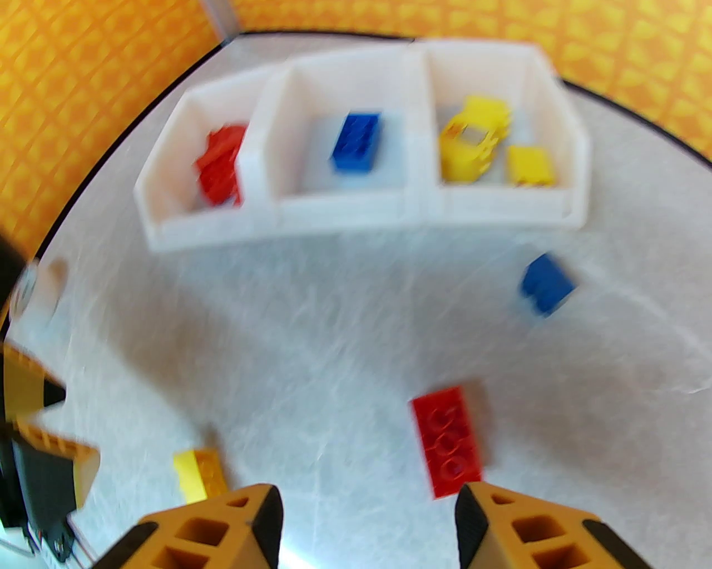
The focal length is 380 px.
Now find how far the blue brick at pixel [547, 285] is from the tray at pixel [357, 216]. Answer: 13.9 cm
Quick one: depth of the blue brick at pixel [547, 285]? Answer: 22.3 cm
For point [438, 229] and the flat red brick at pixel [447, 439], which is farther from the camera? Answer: point [438, 229]
